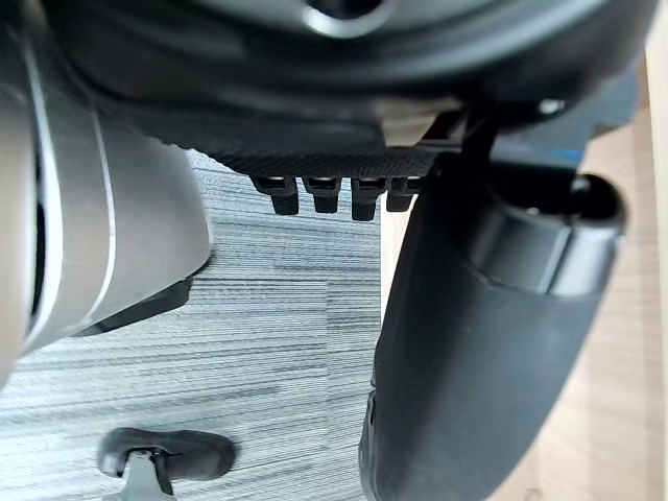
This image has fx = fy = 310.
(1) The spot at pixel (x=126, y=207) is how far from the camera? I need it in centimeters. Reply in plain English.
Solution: The range from the camera to the spot at pixel (x=126, y=207) is 12 centimeters.
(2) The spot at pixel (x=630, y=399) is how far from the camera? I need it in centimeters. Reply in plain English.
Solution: The range from the camera to the spot at pixel (x=630, y=399) is 26 centimeters.
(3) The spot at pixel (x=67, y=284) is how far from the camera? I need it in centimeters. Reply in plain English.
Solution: The range from the camera to the spot at pixel (x=67, y=284) is 10 centimeters.
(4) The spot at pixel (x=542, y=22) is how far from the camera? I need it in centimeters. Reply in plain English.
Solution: The range from the camera to the spot at pixel (x=542, y=22) is 4 centimeters.
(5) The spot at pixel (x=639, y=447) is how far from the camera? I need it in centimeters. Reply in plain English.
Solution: The range from the camera to the spot at pixel (x=639, y=447) is 25 centimeters.
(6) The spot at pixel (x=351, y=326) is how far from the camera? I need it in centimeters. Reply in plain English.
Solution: The range from the camera to the spot at pixel (x=351, y=326) is 62 centimeters.
